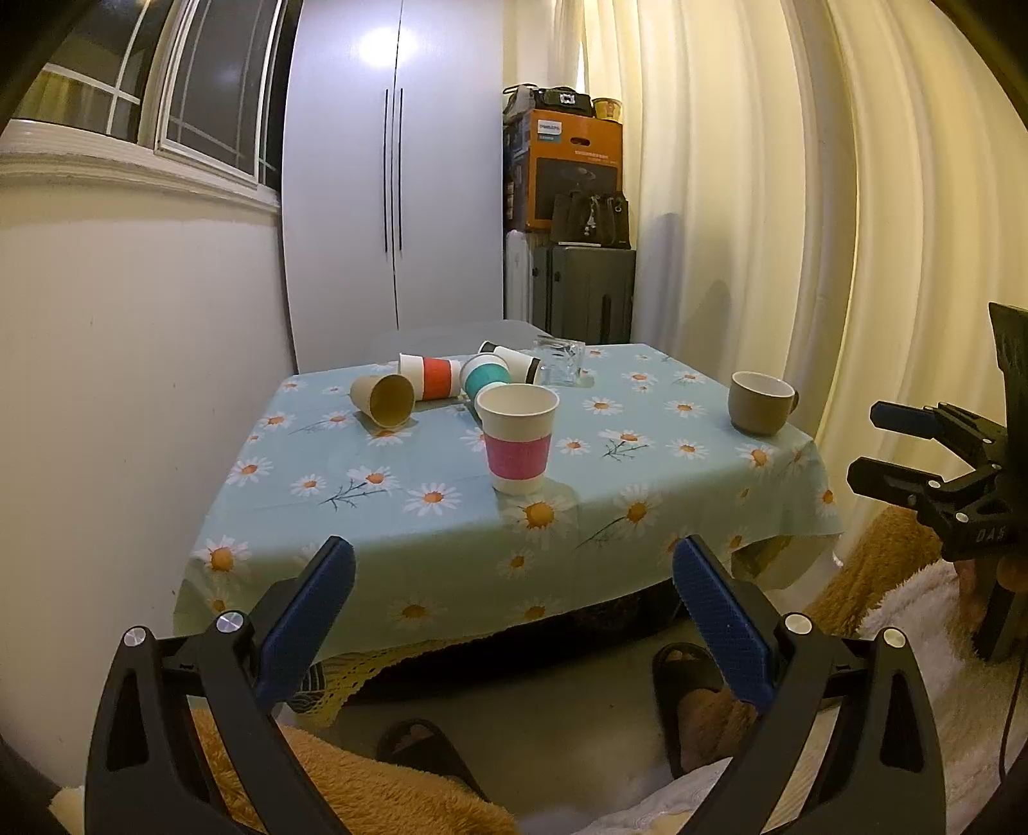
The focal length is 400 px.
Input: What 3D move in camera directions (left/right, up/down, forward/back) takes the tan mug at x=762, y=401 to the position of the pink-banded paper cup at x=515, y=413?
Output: Left by 32.9 cm / down by 2.2 cm / back by 9.6 cm.
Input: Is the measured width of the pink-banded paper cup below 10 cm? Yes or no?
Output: Yes.
